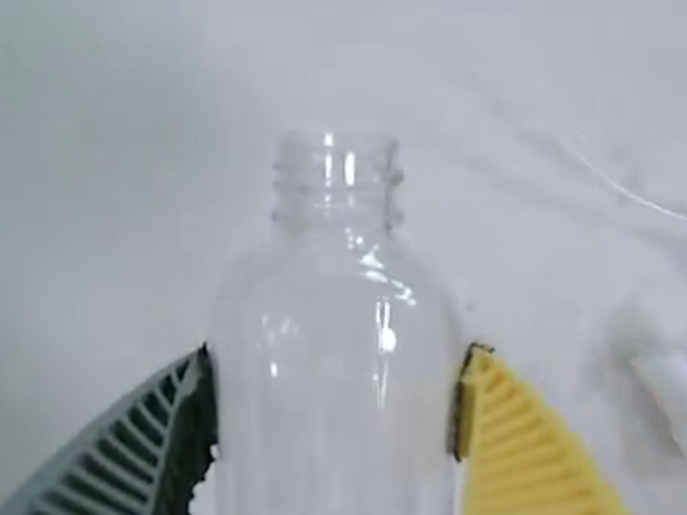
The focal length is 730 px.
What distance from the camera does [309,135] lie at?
10.20 inches

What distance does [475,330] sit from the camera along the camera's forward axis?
24.8 cm

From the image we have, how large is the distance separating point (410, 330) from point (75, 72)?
0.190m

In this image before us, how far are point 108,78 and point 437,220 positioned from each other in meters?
0.130

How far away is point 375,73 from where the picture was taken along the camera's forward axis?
263 mm

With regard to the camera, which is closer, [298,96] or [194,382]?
[194,382]

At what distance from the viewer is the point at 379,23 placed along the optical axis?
266mm

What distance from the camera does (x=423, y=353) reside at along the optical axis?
0.133 m

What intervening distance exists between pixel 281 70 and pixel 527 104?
3.42 inches

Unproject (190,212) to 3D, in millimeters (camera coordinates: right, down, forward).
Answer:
(-54, -16, 255)

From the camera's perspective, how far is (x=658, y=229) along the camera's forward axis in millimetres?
253

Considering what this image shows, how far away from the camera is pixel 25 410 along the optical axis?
24.5 centimetres

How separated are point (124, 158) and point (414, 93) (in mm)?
106

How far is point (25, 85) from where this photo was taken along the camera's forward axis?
10.37 inches

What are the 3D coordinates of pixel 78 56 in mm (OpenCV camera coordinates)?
(-98, -75, 265)

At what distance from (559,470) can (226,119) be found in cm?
19.2

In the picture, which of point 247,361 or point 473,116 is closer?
point 247,361

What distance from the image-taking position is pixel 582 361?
0.807 feet

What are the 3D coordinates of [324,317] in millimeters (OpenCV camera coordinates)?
(-3, 11, 130)

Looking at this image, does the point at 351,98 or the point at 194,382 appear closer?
the point at 194,382
